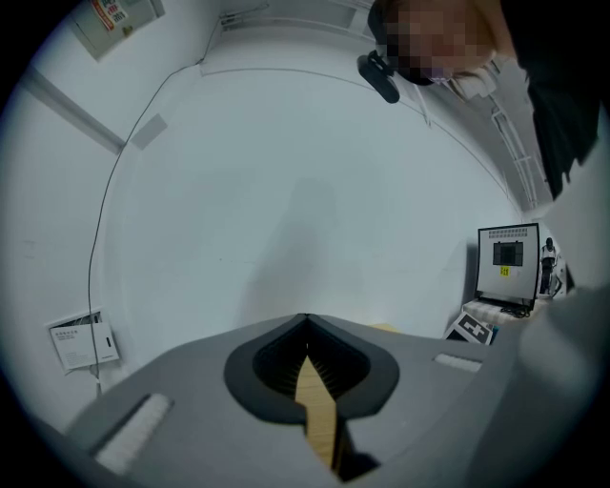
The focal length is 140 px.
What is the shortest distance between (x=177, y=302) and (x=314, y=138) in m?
0.896

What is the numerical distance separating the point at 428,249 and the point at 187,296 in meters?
1.134

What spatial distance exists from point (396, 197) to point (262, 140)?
65.5 cm

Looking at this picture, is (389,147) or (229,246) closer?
(229,246)

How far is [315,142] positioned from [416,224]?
2.061 ft

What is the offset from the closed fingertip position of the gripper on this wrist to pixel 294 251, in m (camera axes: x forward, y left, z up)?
(0.411, 0.046, 0.025)

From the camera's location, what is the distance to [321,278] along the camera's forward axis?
0.531 m

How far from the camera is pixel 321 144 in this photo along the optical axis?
0.557 metres

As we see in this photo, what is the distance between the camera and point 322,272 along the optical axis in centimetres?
53.3

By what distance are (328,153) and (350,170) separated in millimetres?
118

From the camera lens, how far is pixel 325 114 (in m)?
0.570

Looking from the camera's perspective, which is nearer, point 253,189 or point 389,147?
point 253,189

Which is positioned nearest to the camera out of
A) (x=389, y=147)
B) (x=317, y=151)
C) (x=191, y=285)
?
(x=191, y=285)

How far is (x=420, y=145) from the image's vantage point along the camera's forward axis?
0.661 meters

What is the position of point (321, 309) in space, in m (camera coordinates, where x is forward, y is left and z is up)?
(0.526, -0.066, -0.255)

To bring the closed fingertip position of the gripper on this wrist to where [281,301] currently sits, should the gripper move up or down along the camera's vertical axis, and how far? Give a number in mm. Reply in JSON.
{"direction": "down", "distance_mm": 162}

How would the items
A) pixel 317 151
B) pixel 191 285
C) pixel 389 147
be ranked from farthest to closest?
pixel 389 147
pixel 317 151
pixel 191 285

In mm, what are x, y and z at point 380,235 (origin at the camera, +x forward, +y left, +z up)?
(577, -328, 33)

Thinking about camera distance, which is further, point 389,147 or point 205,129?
point 389,147

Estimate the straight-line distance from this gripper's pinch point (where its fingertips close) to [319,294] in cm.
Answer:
44.4

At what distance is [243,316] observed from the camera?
0.479m

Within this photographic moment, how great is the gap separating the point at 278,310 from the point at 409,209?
0.751 metres

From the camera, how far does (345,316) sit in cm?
53.8

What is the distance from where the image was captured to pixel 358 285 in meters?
0.553

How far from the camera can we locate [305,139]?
54.8 centimetres

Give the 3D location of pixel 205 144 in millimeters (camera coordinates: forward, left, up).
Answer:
(482, 435, 436)

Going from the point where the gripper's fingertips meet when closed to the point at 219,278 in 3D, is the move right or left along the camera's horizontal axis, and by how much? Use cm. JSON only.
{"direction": "left", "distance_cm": 31.8}
